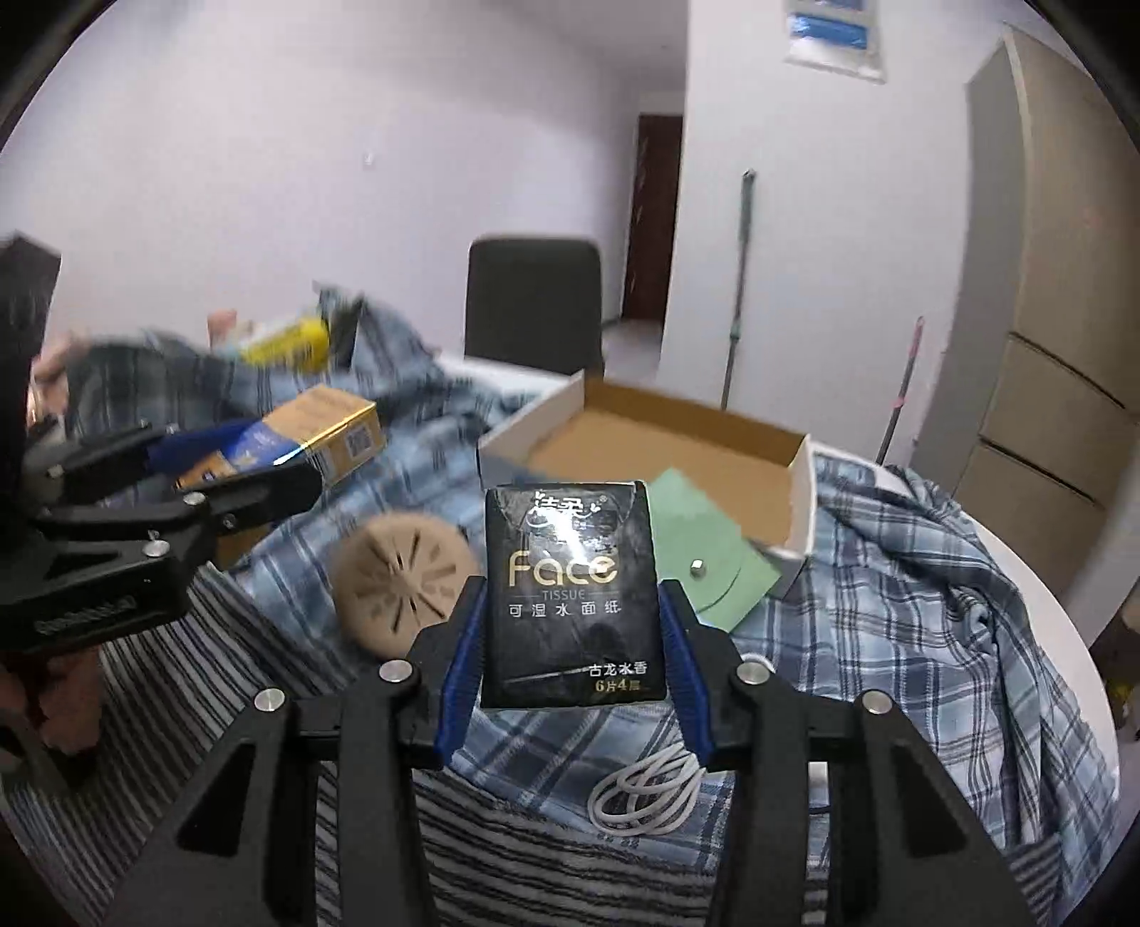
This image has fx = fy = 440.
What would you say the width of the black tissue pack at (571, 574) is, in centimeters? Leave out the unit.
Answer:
4.4
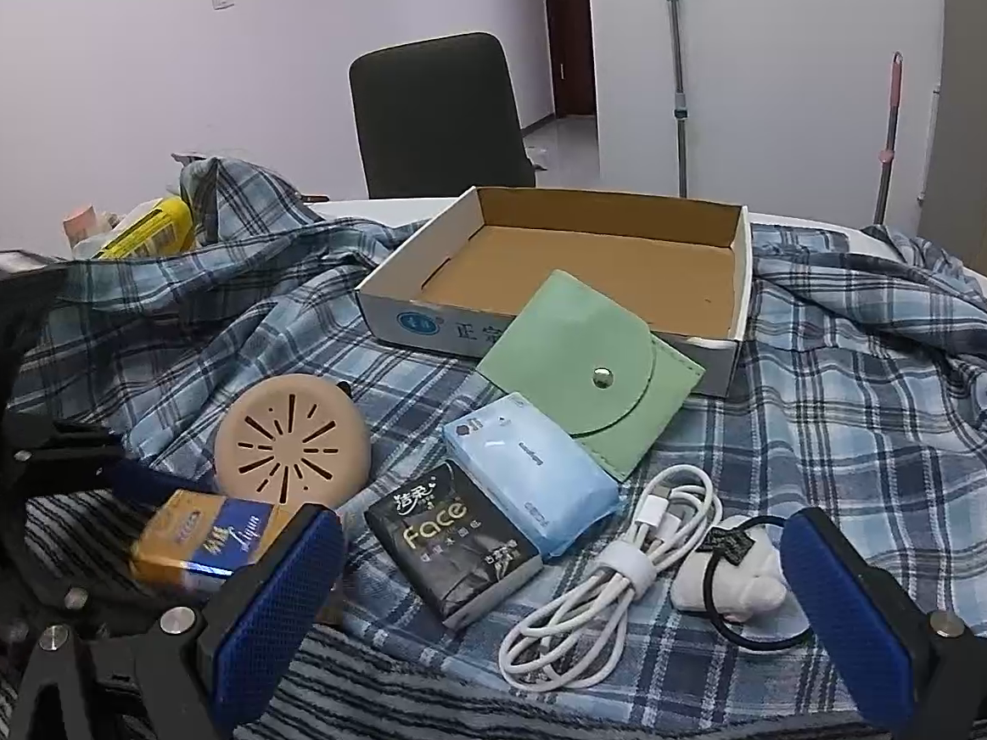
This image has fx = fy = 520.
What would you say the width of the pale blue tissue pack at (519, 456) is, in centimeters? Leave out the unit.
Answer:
4.4
